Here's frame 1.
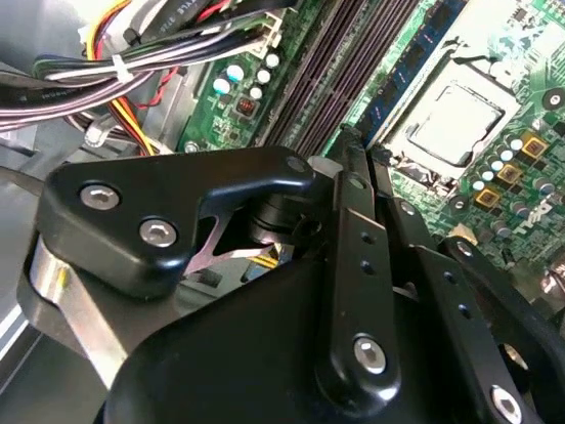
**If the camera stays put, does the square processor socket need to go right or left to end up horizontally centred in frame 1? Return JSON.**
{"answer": "left"}

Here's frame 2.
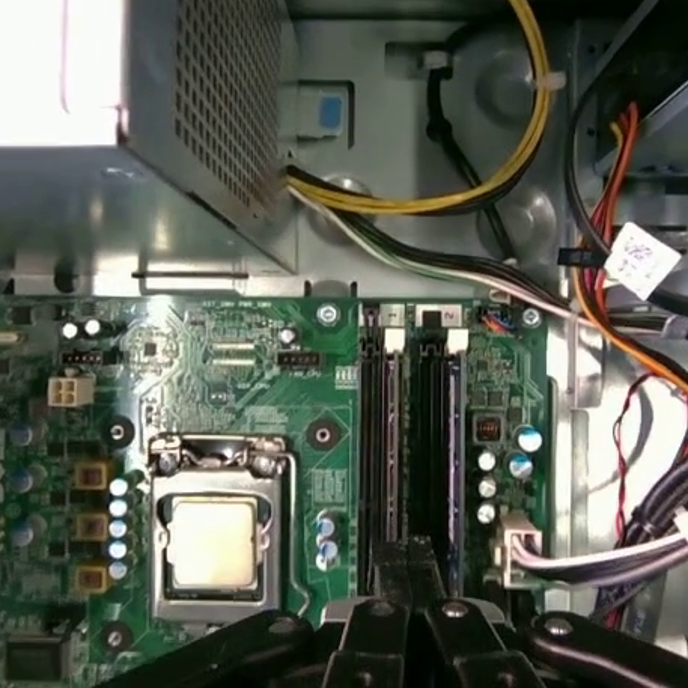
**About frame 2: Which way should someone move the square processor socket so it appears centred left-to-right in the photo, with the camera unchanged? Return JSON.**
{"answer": "right"}

